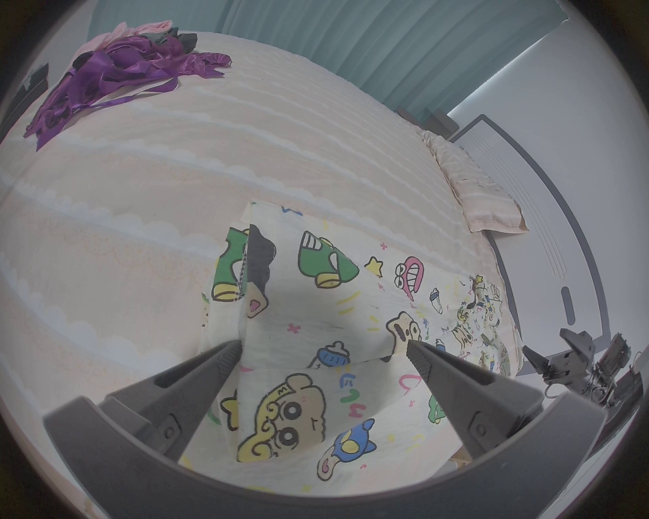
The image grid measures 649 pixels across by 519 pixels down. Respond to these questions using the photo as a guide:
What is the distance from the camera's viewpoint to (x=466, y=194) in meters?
0.522

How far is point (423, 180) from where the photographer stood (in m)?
0.395

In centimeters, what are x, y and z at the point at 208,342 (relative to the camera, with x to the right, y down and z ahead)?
(-6.4, 4.6, 8.1)

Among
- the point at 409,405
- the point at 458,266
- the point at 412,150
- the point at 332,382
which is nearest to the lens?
the point at 332,382

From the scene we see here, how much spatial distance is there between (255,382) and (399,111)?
5.718 ft

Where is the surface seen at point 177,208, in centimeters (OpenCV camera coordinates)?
(-10.5, -3.6, 10.1)

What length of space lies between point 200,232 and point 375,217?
0.185 m

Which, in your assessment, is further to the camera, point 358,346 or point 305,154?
point 305,154

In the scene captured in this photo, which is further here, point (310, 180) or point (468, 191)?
point (468, 191)

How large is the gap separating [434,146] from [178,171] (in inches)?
39.13

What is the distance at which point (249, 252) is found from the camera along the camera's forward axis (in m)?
0.109

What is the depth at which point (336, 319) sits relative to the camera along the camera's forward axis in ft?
0.374

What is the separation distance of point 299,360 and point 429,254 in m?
0.243

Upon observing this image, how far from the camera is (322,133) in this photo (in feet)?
0.785

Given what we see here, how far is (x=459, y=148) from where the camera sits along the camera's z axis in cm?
77.3

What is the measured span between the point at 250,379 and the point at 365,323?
0.266 feet

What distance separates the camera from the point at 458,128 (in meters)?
0.885

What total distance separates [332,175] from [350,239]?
9.7cm

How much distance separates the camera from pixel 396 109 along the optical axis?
1098 millimetres

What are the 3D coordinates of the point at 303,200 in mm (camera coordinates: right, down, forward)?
(-18, -56, 162)

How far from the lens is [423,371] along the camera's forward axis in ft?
0.244

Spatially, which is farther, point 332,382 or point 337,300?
point 337,300

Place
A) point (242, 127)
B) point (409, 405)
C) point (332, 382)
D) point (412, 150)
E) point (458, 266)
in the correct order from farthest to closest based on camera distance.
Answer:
point (412, 150)
point (458, 266)
point (242, 127)
point (409, 405)
point (332, 382)
